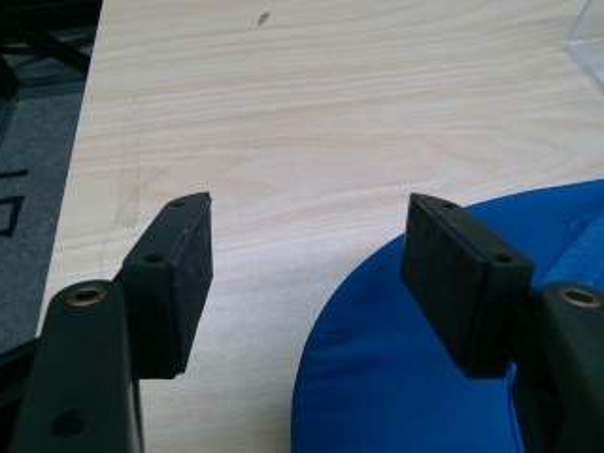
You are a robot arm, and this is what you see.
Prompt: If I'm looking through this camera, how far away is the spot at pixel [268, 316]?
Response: 158 mm

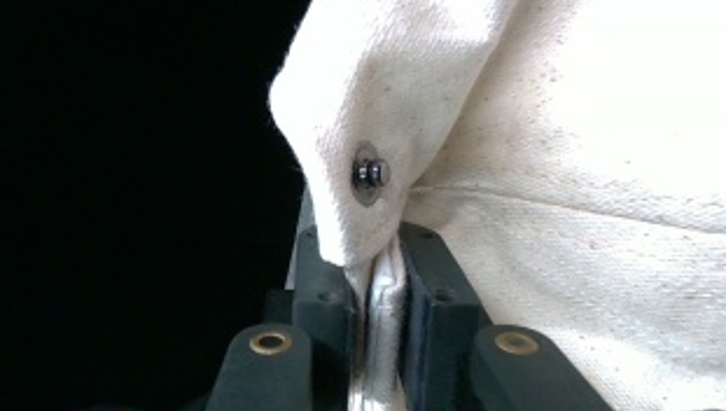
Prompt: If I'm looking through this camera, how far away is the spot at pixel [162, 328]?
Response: 1105 mm

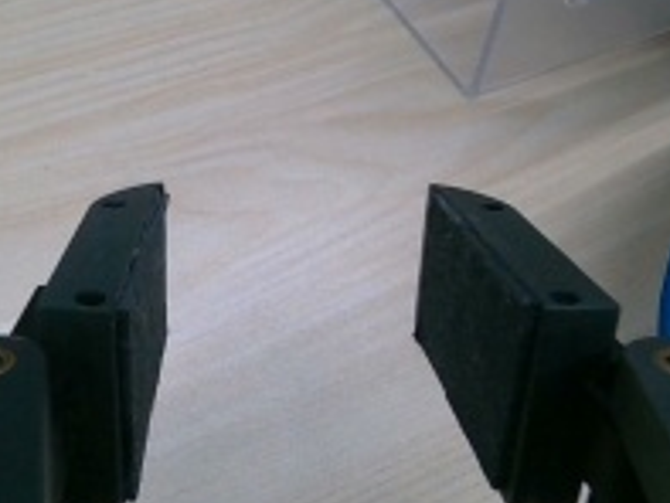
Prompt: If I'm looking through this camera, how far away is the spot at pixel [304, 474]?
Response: 163 mm

